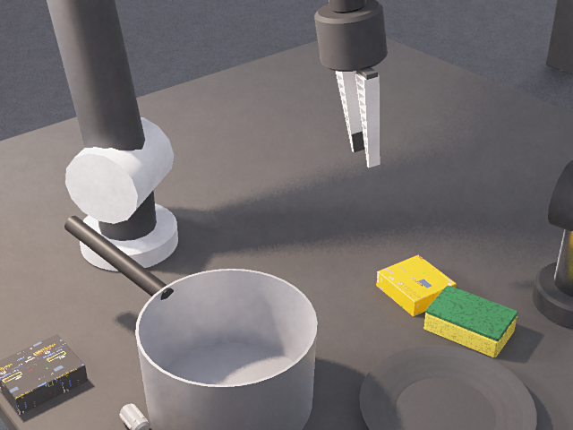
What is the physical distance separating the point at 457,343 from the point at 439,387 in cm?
9.0

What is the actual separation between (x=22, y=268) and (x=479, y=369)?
647 mm

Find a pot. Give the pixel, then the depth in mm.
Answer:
(219, 346), 1089 mm

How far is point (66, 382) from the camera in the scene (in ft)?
3.345

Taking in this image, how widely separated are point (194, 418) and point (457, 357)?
0.342 meters

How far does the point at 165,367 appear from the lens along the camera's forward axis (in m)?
1.054

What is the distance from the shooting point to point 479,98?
5.589ft

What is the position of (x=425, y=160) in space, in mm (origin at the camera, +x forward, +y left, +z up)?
(1496, -241, 94)

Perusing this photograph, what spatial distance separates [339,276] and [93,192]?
0.359 m

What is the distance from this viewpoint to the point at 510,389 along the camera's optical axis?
101.2 cm

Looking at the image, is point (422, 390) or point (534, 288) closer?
point (422, 390)

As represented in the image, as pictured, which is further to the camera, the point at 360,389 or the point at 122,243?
the point at 122,243

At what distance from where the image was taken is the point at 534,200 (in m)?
1.389

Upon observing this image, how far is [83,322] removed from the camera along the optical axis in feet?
3.714

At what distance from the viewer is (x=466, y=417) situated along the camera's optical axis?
98.7cm

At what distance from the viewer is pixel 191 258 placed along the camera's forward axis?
1253 millimetres

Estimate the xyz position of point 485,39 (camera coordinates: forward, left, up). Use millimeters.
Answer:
(4066, -937, 823)

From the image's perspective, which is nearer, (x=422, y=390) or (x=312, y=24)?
(x=422, y=390)
